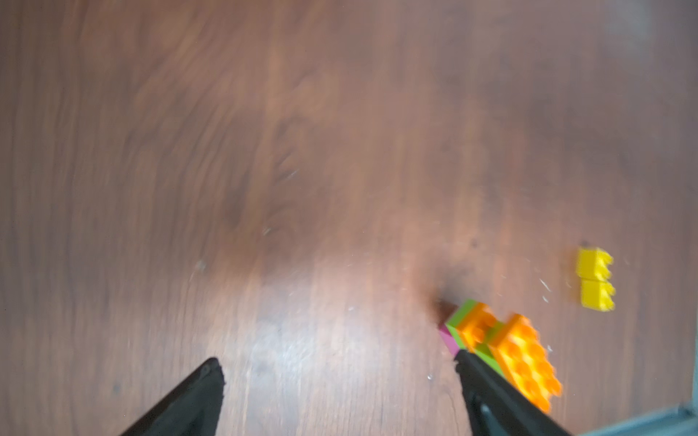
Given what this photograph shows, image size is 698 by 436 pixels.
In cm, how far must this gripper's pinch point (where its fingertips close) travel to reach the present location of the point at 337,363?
10.8

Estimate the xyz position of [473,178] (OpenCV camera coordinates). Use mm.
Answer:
(127, -43, 238)

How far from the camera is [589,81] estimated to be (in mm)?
304

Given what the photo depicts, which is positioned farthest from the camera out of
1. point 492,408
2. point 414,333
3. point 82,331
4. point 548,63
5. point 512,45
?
point 548,63

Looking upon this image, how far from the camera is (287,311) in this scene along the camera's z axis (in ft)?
0.58

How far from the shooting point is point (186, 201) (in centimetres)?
15.5

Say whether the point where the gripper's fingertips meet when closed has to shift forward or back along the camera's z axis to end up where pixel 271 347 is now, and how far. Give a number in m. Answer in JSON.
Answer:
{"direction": "forward", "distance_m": 0.078}

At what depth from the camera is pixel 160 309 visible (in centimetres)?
15.0

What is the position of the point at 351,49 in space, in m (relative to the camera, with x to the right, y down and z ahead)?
(0.006, -0.130, 0.193)

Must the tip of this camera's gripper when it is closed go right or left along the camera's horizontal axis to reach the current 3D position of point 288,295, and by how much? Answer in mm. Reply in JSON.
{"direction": "left", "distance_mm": 40}

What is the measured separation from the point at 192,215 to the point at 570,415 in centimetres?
45.8

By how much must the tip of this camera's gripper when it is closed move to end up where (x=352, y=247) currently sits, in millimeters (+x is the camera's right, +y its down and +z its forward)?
(7, -33, 99)

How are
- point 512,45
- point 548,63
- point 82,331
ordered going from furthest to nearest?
point 548,63 → point 512,45 → point 82,331

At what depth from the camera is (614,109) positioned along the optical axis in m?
0.32

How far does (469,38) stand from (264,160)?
227mm

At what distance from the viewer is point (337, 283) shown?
0.624 feet

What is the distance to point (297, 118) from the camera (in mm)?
179

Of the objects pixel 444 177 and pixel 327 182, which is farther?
pixel 444 177

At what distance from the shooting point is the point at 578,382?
30.2cm

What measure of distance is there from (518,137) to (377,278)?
212 mm

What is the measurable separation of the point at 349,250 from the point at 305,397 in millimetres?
107

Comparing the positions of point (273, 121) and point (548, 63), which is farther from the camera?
point (548, 63)

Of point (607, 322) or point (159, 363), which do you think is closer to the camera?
point (159, 363)

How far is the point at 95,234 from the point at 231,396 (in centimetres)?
12.5

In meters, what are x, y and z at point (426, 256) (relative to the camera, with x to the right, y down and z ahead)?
(0.074, 0.027, 0.219)

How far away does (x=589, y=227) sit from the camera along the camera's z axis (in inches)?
11.97

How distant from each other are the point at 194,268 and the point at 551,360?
1.243 ft
